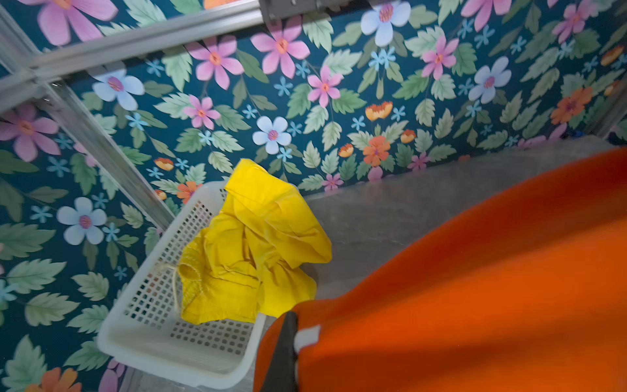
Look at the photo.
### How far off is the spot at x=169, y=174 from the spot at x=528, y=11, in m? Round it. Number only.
0.81

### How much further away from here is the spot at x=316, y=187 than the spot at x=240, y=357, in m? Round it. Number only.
0.25

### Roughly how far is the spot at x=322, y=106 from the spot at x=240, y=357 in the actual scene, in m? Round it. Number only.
0.48

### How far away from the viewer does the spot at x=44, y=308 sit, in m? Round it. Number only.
0.34

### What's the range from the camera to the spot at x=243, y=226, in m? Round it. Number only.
0.49

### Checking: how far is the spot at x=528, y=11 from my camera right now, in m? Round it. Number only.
0.41

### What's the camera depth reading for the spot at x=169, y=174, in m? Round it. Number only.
0.54

